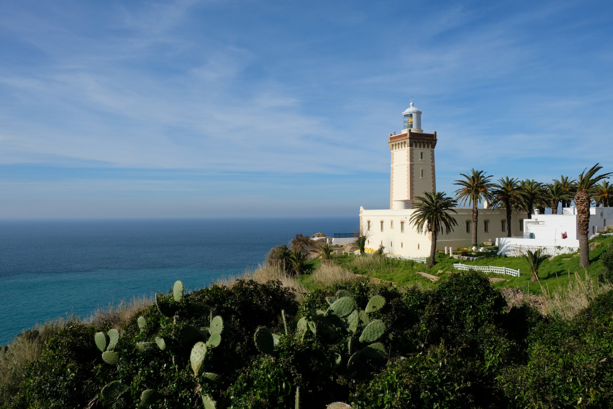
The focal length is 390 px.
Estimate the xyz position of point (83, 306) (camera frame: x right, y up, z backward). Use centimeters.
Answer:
(-1771, -805, -3092)

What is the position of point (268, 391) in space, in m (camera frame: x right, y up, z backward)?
(-0.50, -2.44, -5.07)

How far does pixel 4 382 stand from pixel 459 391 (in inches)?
459

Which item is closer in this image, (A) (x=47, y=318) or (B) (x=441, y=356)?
(B) (x=441, y=356)

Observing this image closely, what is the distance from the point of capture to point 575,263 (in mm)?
22156

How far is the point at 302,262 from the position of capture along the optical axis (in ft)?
114

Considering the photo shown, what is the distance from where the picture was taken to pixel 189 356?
22.4 ft

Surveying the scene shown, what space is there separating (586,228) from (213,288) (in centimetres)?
2127

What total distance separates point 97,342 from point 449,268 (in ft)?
76.9

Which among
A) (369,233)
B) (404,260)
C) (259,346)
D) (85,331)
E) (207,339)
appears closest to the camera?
(259,346)

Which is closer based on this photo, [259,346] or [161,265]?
[259,346]

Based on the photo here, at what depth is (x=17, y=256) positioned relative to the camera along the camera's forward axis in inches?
2761

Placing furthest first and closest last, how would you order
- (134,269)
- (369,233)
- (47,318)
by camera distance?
(134,269)
(369,233)
(47,318)

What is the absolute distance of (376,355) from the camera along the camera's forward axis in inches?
258

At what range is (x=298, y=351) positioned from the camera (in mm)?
5797

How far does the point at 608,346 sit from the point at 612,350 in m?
0.11

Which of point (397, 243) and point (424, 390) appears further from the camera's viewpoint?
point (397, 243)

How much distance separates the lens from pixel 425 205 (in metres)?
28.6

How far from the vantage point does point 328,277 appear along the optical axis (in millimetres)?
26172

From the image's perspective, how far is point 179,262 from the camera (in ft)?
203

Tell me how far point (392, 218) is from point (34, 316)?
2896 cm

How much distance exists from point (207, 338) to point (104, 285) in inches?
1571

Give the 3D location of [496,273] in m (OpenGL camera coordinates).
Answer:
(11.44, -4.15, -23.48)
